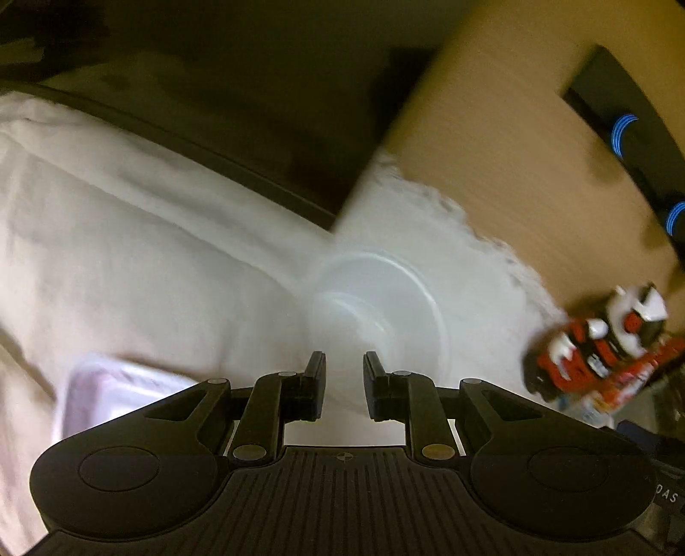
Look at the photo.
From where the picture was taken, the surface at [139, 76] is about 21.1 centimetres away.
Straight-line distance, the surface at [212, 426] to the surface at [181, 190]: 27.4 centimetres.
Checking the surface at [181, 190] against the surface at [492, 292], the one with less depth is the surface at [181, 190].
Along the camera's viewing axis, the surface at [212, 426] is 7.4 centimetres out.
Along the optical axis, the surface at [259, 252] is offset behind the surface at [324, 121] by 7.8 centimetres.
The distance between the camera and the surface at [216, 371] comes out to 23.9 centimetres.
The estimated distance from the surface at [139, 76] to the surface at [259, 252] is 22.0 centimetres.
